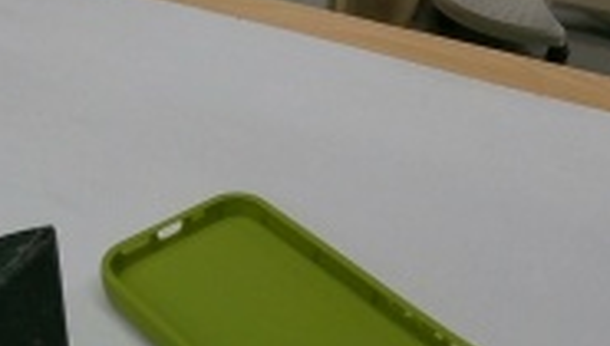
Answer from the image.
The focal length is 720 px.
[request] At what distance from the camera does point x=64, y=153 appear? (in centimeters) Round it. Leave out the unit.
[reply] 34
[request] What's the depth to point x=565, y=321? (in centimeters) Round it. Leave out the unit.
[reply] 27
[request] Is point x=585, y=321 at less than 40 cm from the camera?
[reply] yes
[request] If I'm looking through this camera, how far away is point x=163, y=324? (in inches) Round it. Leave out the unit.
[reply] 10
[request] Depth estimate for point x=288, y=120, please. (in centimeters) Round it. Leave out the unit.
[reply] 38
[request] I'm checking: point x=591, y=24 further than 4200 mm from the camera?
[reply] no
